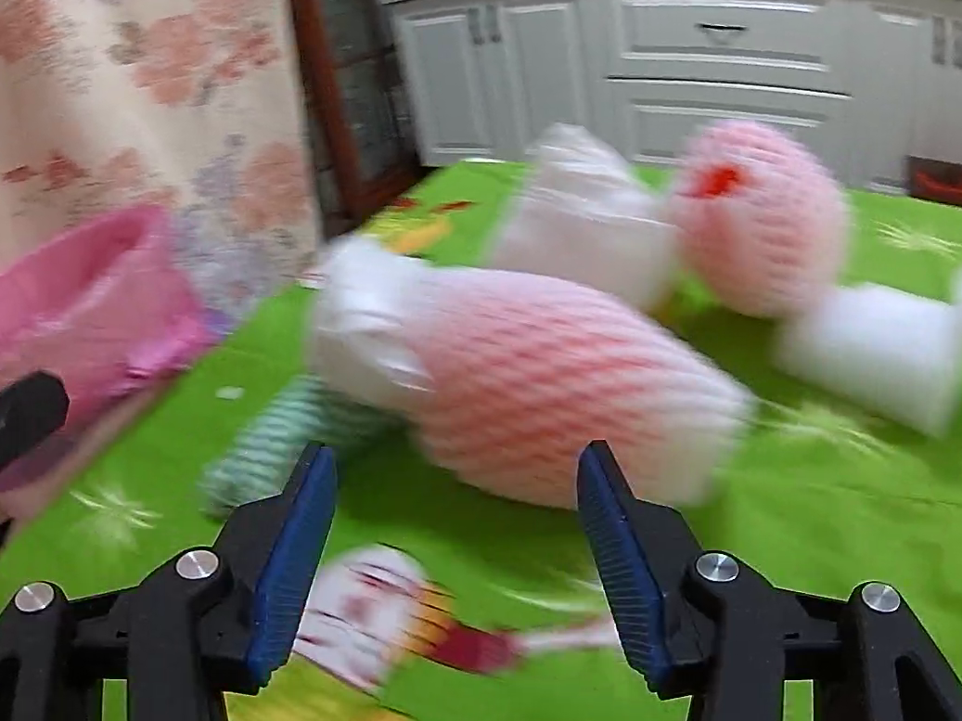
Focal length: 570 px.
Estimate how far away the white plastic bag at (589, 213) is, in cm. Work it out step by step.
Physical size ≈ 7.0 cm
Edges: (520, 193), (677, 238)
Size in pixels = √((677 − 520)² + (238 − 193)²) = 163 px
Depth = focal length × physical size ÷ size in pixels = 570 × 7.0 ÷ 163 = 24.5 cm
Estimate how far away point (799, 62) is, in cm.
122.1
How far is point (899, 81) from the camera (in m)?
1.070
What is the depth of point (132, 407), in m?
0.296
